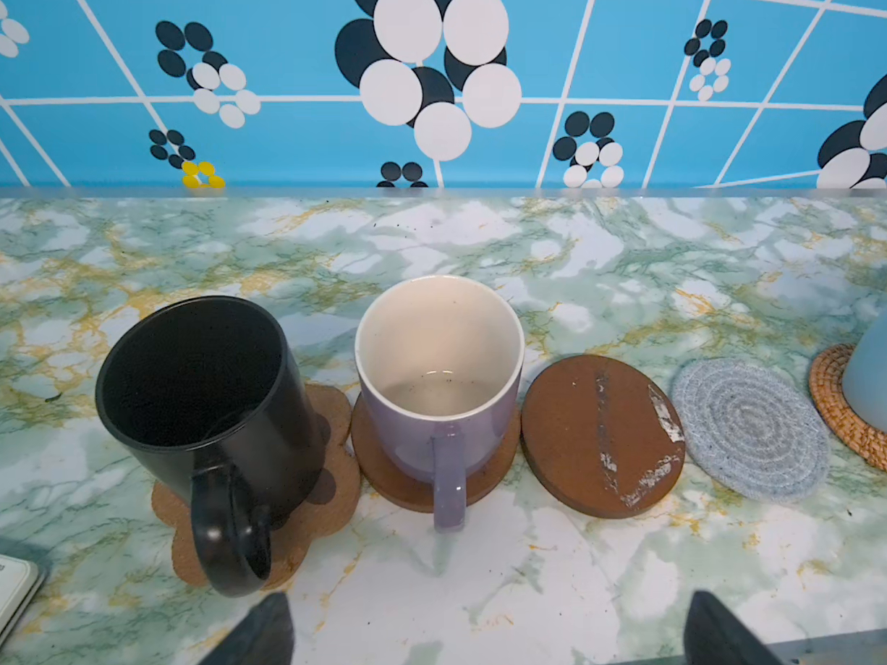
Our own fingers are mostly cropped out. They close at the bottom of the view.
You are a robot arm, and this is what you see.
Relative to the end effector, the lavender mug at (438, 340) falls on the left.
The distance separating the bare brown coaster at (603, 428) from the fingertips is 24.3 centimetres.
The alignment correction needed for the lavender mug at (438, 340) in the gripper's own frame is 2.6 centimetres to the left and 5.0 centimetres down.
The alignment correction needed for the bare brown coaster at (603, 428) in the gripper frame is 8.1 centimetres to the right and 10.8 centimetres down.
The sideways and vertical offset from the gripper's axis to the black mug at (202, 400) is 15.9 centimetres to the left and 6.6 centimetres down.
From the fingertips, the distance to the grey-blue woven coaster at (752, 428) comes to 30.6 centimetres.
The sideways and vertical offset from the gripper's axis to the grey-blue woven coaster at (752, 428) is 18.8 centimetres to the right and 11.6 centimetres down.
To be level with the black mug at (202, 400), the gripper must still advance 17.4 centimetres.
